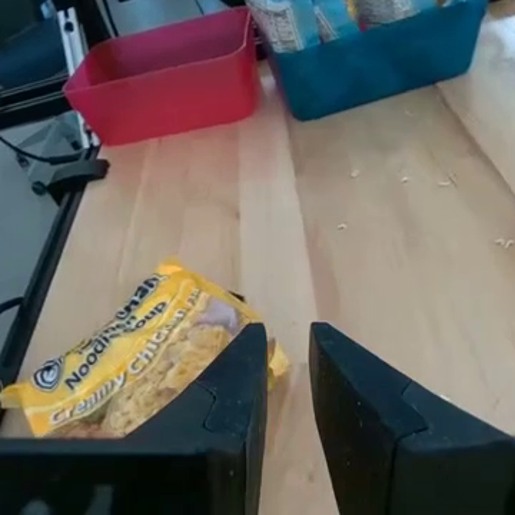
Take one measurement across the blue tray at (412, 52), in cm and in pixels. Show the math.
Actual size: about 17.2 cm
Opposite edges: (281, 88), (477, 36)
Size in pixels = sqrt((477 - 281)^2 + (88 - 36)^2) = 203 px
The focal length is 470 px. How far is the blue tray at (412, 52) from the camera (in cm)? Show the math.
Distance from the camera = focal length * actual size / size in pixels = 470 * 17.2 / 203 = 39.8 cm
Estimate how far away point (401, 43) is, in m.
0.39
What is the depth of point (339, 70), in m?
0.40
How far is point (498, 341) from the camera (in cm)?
23.5
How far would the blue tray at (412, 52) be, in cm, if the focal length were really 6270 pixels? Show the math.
Distance from the camera = focal length * actual size / size in pixels = 6270 * 17.2 / 203 = 531.3 cm
